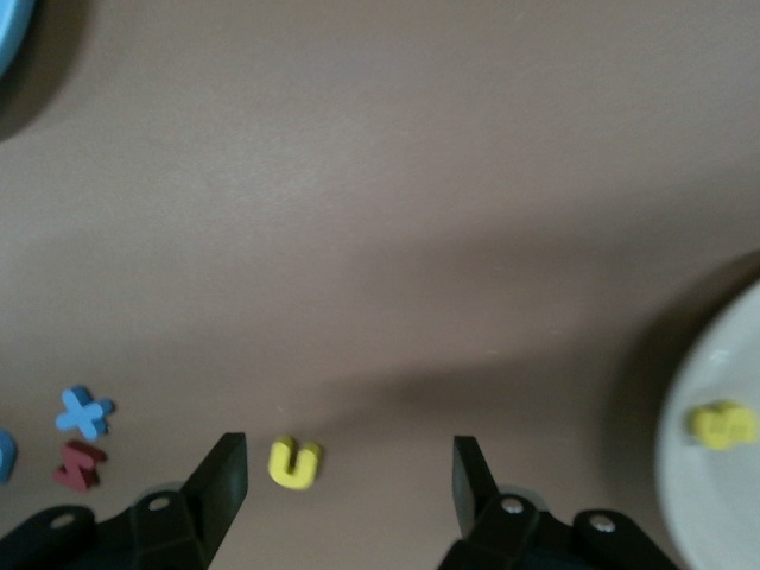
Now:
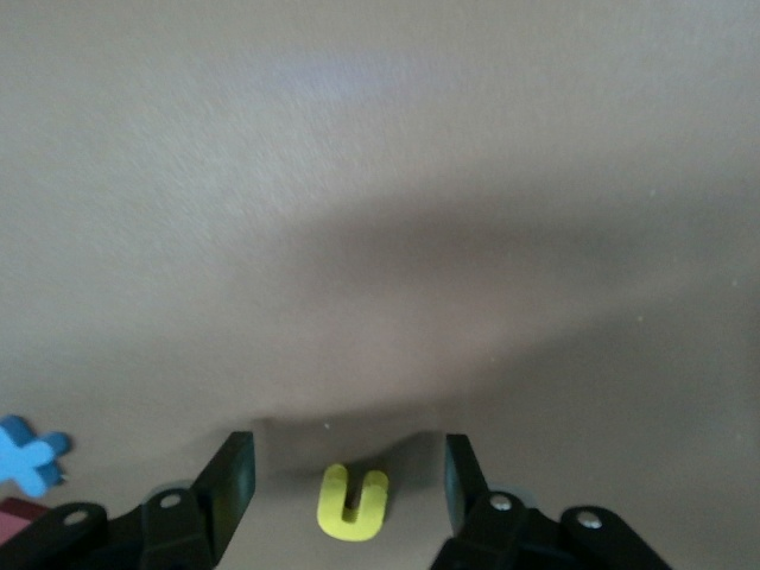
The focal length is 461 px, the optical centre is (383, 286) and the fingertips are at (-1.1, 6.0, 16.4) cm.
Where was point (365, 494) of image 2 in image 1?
[301, 456]
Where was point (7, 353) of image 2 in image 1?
[78, 345]
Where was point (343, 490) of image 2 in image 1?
[287, 452]
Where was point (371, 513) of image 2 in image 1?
[305, 470]
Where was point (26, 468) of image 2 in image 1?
[86, 420]
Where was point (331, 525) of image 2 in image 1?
[278, 476]
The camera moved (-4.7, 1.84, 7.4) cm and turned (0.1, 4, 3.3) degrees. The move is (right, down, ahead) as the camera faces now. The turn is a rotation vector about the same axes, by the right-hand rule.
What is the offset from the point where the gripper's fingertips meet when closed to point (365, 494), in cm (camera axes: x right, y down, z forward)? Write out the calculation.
Match in image 1: (301, 456)
Lens distortion: small
With the camera's turn undone = (301, 456) rotated by (-0.1, -4, -3.3) degrees = (277, 465)
Shift in x = 277 - 365 = -88 px
Pixels from centre = 277 - 383 = -106 px
Depth = (focal length · move right - pixels from centre · move ahead) / shift = (461 · (-4.7) - (-106) · 7.4) / (-88) = (-2166.7 - (-784.4)) / (-88) = -1382.3 / (-88) = 15.7 cm
Right of the camera = (x - centre x) · depth / focal length = (365 - 383) · 15.7 / 461 = -0.6 cm
Down from the camera = (y - centre y) · depth / focal length = (494 - 286) · 15.7 / 461 = 7.1 cm
Offset = (right, down, depth) - fingertips = (-0.6, 7.1, 15.7) - (-1.1, 6.0, 16.4) = (0.5, 1.1, -0.7) cm
Would the fingertips close on that exact spot? maybe
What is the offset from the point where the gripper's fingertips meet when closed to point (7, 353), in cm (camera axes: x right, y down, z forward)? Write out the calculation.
Match in image 1: (78, 345)
Lens distortion: small
With the camera's turn undone = (78, 345) rotated by (-0.1, -4, -3.3) degrees = (34, 368)
Shift in x = 34 - 7 = 27 px
Pixels from centre = 34 - 383 = -349 px
Depth = (focal length · move right - pixels from centre · move ahead) / shift = (461 · (-4.7) - (-349) · 7.4) / 27 = (-2166.7 - (-2582.6)) / 27 = 415.9 / 27 = 15.4 cm
Right of the camera = (x - centre x) · depth / focal length = (7 - 383) · 15.4 / 461 = -12.6 cm
Down from the camera = (y - centre y) · depth / focal length = (353 - 286) · 15.4 / 461 = 2.2 cm
Offset = (right, down, depth) - fingertips = (-12.6, 2.2, 15.4) - (-1.1, 6.0, 16.4) = (-11.5, -3.8, -1.0) cm
Would the fingertips close on that exact spot? no
